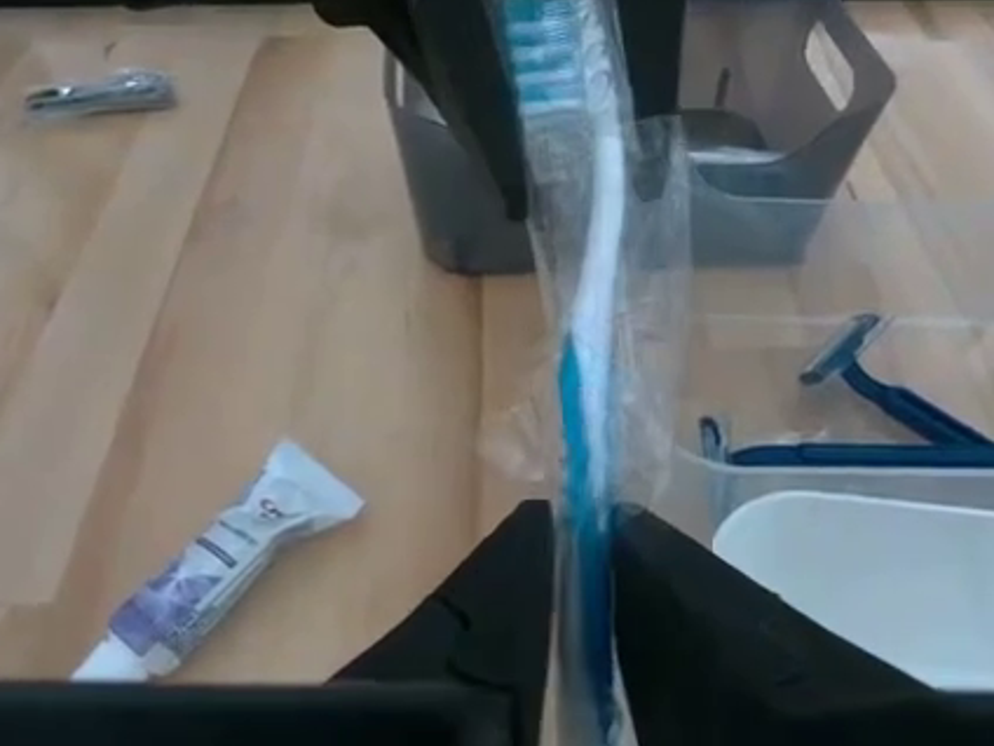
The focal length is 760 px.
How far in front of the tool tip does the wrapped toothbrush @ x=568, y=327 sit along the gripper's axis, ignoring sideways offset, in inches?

0.4

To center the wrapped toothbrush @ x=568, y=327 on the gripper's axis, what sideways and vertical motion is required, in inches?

left 0.1 and up 1.1

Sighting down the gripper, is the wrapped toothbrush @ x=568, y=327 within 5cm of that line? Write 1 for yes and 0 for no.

1

